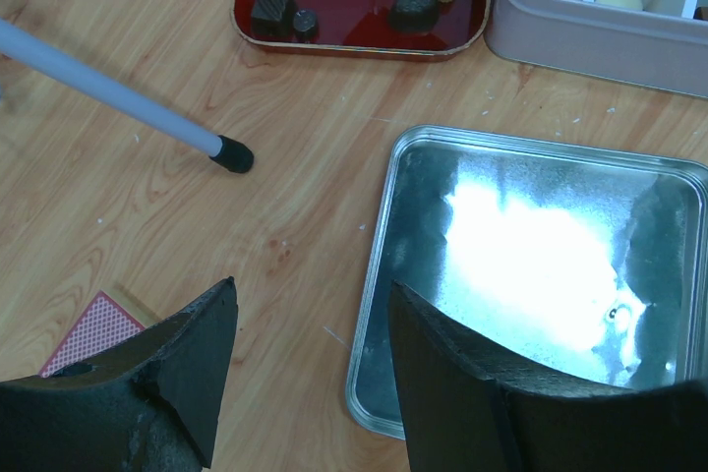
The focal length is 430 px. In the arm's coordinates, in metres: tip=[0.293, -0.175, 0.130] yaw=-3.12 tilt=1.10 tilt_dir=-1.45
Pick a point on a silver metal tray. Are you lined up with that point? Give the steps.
Silver metal tray: at (552, 238)
Spot straight below the gripper: (347, 306)
Gap right in the picture ≈ 0.122 m
Gap up in the picture ≈ 0.040 m
Picture right, in the arm's axes = (cos(yaw), sin(yaw)) = (cos(-3.12), sin(-3.12)) = (-1.000, -0.022)
Picture up, in the arm's axes = (-sin(yaw), cos(yaw)) = (0.022, -1.000)
Move = gap right · picture right + gap up · picture up = 0.122 · (-1.000, -0.022) + 0.040 · (0.022, -1.000) = (-0.121, -0.043) m
Goal = tip + move = (0.293, -0.175) + (-0.121, -0.043) = (0.172, -0.218) m
Distance to move = √((-0.121)² + (-0.043)²) = 0.128 m
Lined up (within 0.02 m)? 0.128 ≥ 0.02, so no
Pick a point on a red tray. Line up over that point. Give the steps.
Red tray: at (358, 34)
Spot straight below the gripper: (347, 306)
Gap right in the picture ≈ 0.009 m
Gap up in the picture ≈ 0.183 m
Picture right, in the arm's axes = (cos(yaw), sin(yaw)) = (cos(-3.12), sin(-3.12)) = (-1.000, -0.022)
Picture up, in the arm's axes = (-sin(yaw), cos(yaw)) = (0.022, -1.000)
Move = gap right · picture right + gap up · picture up = 0.009 · (-1.000, -0.022) + 0.183 · (0.022, -1.000) = (-0.005, -0.183) m
Goal = tip + move = (0.293, -0.175) + (-0.005, -0.183) = (0.288, -0.358) m
Distance to move = √((-0.005)² + (-0.183)²) = 0.183 m
Lined up to begin with (within 0.02 m)? 0.183 ≥ 0.02, so no
